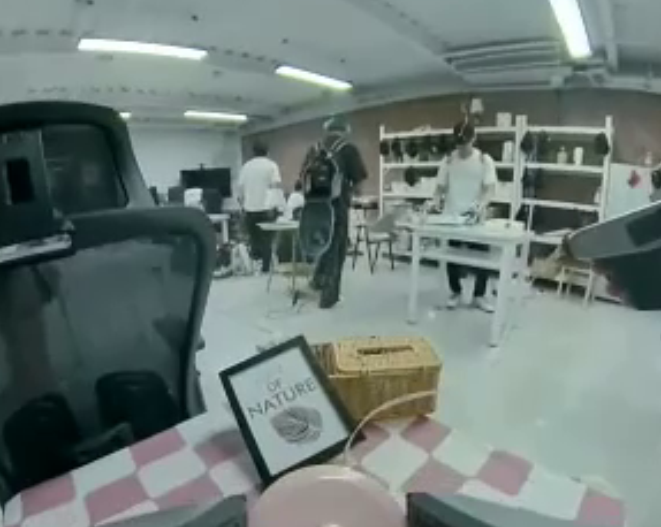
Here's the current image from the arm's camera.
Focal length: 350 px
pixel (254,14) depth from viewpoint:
3.2 m
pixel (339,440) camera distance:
0.4 m
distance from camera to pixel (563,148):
3.6 m
